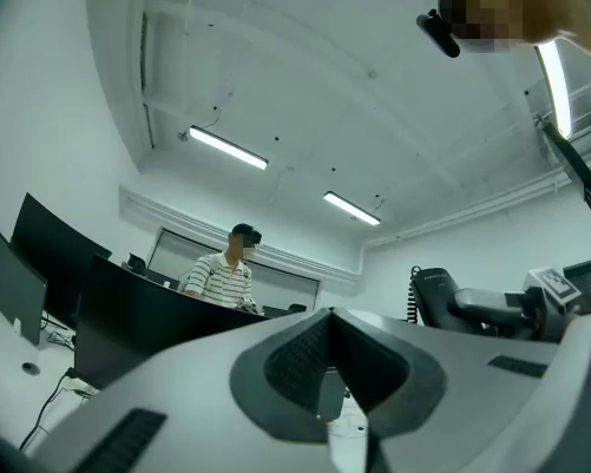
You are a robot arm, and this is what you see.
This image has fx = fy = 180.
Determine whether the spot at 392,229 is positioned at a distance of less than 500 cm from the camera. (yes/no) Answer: yes
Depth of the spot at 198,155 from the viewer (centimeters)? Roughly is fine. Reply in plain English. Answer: In camera coordinates, the spot at 198,155 has a depth of 324 cm.
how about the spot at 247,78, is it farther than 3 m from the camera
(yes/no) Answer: no
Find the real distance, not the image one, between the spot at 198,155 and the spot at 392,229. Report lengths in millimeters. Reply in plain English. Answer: The straight-line distance between the spot at 198,155 and the spot at 392,229 is 4390 mm.
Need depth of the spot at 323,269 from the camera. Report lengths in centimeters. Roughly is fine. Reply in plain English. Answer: In camera coordinates, the spot at 323,269 has a depth of 382 cm.
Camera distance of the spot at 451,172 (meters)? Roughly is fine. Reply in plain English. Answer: From the lens, the spot at 451,172 is about 2.01 m away.
